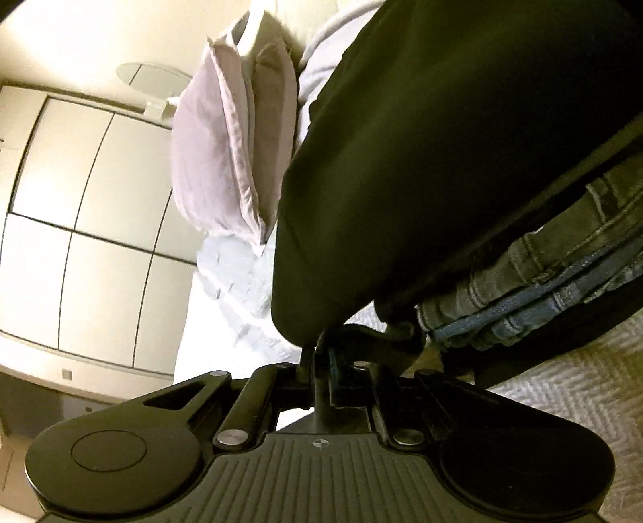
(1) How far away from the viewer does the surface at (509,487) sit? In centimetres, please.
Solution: Roughly 3.5 centimetres
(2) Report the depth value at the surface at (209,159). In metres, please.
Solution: Roughly 0.500 metres
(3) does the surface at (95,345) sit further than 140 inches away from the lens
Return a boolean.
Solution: False
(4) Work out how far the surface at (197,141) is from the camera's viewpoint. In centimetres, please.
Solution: Roughly 51.5 centimetres
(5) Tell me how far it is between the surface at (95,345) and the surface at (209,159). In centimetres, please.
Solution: Roughly 188.1 centimetres
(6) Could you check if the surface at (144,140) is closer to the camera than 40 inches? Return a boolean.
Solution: False
